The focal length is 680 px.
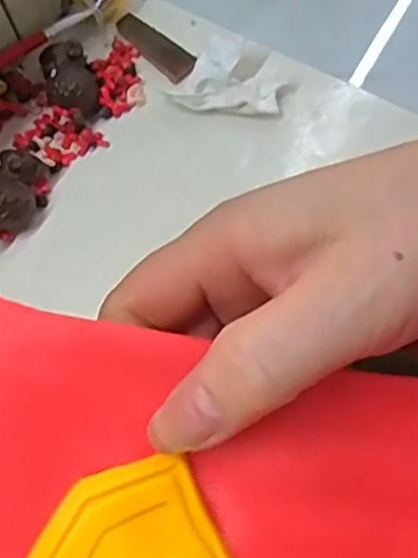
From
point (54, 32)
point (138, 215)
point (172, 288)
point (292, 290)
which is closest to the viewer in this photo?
point (292, 290)

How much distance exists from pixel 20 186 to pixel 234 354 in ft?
0.627

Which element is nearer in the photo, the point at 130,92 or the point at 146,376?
the point at 146,376

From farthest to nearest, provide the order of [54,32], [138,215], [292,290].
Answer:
[54,32] → [138,215] → [292,290]

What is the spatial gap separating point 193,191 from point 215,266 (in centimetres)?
15.5

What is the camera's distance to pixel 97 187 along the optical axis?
1.109 ft

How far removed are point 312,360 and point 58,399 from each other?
6.3cm

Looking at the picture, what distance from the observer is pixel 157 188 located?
333 mm

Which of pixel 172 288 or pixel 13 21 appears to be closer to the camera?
pixel 172 288

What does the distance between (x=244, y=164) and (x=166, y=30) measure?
0.338 ft

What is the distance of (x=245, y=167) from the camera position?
0.333 m

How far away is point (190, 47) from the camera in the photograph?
358 millimetres

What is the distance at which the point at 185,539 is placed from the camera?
172 mm

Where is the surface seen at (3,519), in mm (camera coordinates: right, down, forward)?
(-47, 55, 166)

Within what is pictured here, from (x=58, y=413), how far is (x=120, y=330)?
0.025 m

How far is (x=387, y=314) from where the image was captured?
15.8 centimetres

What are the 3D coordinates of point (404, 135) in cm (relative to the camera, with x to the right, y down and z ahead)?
(9.9, -7.3, 33.3)

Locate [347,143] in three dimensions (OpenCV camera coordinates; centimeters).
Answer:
(7.0, -6.8, 33.3)

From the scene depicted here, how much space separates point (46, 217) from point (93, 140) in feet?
0.149

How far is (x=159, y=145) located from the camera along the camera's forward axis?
1.119ft

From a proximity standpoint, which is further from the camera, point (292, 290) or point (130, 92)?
point (130, 92)

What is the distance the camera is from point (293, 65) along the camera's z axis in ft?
1.157

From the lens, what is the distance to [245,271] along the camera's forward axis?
18.1 cm
